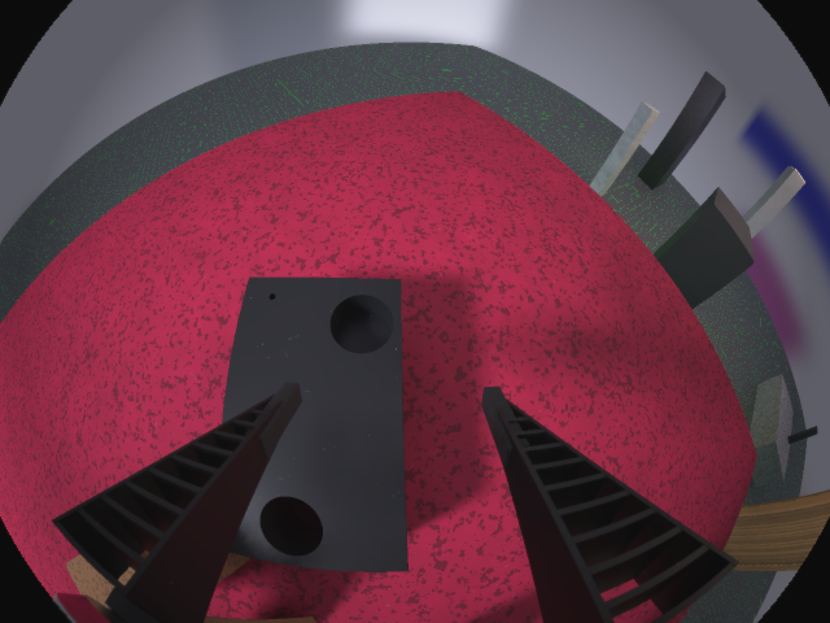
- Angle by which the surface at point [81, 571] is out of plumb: 90°
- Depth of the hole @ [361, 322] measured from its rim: 1.0 in
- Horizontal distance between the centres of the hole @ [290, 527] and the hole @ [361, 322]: 5.4 in
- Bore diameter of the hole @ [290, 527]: 1.5 in
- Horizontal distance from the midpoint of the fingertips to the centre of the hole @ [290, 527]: 3.6 in
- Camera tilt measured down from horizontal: 62°
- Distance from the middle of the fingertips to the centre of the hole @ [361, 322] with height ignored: 2.3 in
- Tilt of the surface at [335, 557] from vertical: 90°
